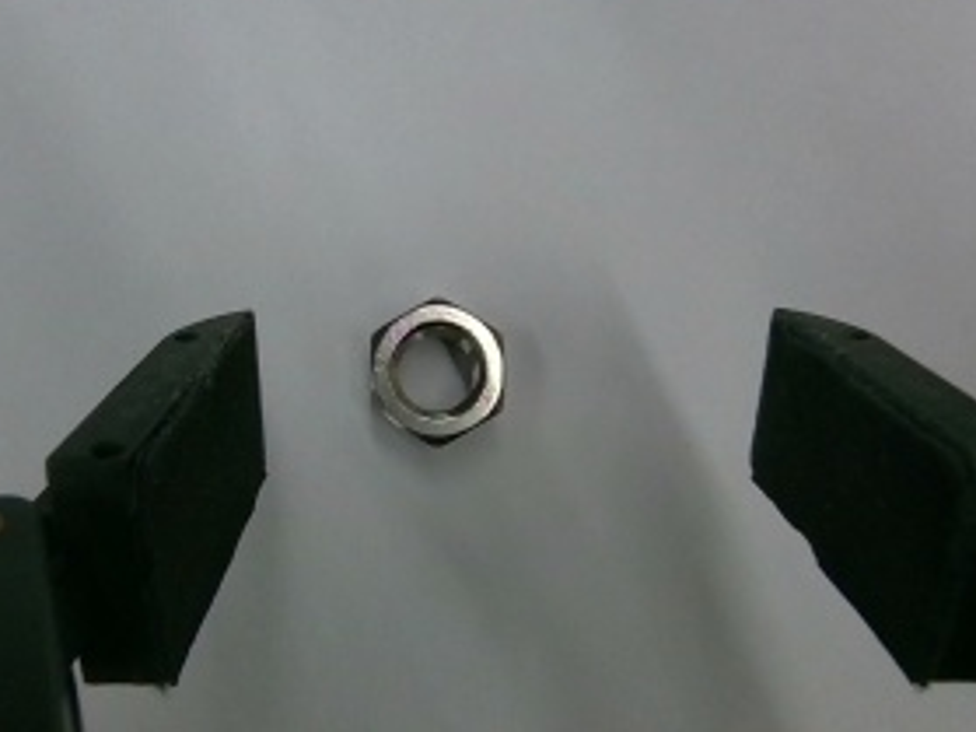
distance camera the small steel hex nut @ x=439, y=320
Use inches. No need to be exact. 5 in
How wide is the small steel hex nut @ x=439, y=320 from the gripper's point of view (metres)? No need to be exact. 0.02 m
